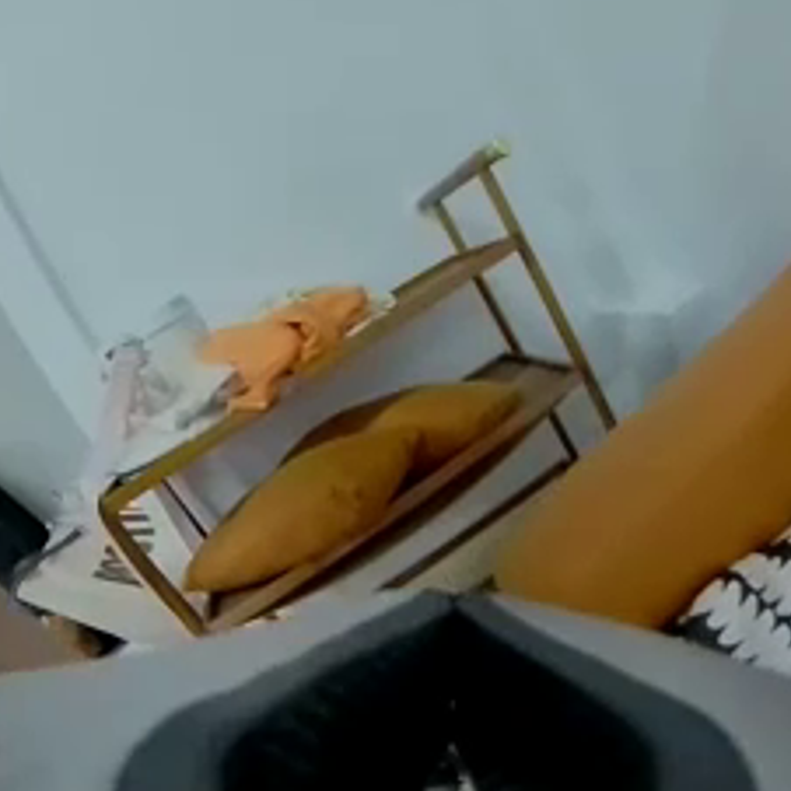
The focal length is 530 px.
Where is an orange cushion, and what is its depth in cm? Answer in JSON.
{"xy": [327, 495], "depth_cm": 62.4}
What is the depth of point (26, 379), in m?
0.895
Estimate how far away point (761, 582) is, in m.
0.368
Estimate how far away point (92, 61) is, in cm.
79.6
